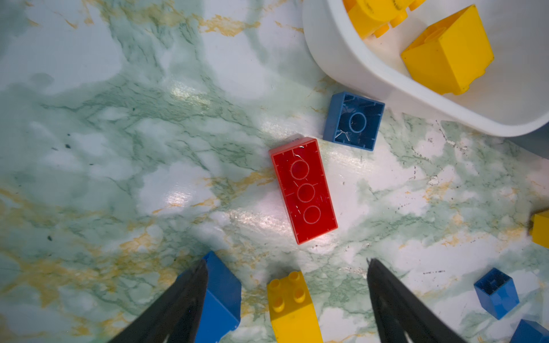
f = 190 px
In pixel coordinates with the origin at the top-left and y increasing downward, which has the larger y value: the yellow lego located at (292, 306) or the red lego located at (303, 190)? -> The yellow lego.
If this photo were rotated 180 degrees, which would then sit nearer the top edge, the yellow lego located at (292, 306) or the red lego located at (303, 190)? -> The yellow lego.
